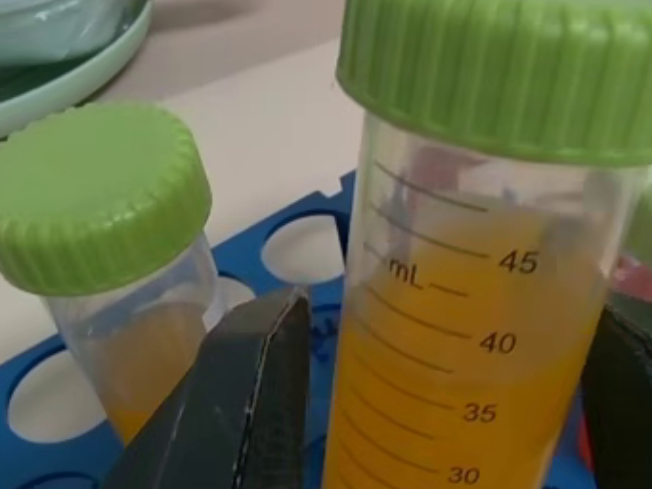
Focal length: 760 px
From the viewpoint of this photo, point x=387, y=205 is 7.6cm away.
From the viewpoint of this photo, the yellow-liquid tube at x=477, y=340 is 7.6cm away.
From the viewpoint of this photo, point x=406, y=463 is 8.6cm away.
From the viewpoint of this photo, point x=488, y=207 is 7.0cm away.
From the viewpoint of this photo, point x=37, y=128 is 12.3cm away.
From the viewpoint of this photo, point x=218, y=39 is 40.2cm away.
